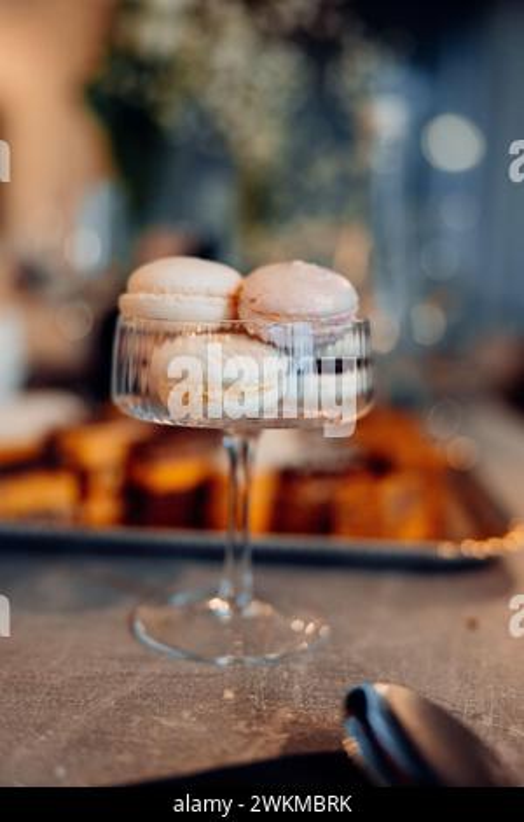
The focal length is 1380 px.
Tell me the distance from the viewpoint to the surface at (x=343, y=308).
52.8 cm

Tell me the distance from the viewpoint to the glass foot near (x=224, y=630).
56.0 cm

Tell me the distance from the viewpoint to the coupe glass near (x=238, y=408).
50.9 cm

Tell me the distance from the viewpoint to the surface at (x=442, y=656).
53.8 cm

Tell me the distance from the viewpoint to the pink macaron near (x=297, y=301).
51.8 cm

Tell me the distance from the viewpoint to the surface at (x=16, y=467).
71.4 cm

